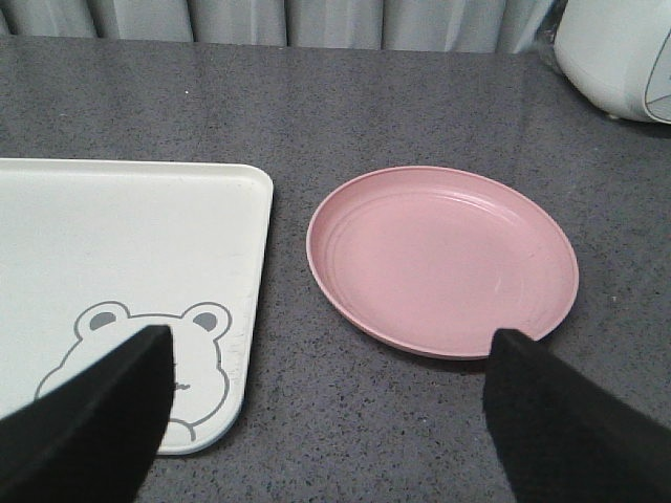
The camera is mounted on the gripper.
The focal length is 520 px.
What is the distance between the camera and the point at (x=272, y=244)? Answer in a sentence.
The estimated depth of the point at (x=272, y=244) from the camera is 42.7cm.
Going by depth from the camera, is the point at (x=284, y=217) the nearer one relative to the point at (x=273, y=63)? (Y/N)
Y
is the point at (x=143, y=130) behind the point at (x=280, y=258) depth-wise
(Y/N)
Y
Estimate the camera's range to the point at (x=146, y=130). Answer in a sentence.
The photo places the point at (x=146, y=130) at a depth of 54.8cm.
